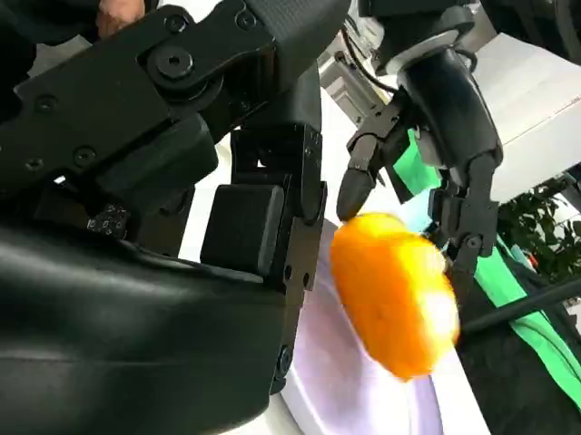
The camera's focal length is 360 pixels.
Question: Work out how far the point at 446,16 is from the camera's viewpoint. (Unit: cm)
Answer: 19.7 cm, roughly.

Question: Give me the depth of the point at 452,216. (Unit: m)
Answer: That's 0.222 m.

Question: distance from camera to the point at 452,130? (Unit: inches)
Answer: It's roughly 8.5 in from the lens.

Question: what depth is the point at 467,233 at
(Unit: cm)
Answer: The point at 467,233 sits about 21.6 cm away.

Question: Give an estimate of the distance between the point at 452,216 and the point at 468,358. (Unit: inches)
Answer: The distance is about 23.2 in.

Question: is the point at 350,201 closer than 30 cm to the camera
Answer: Yep.

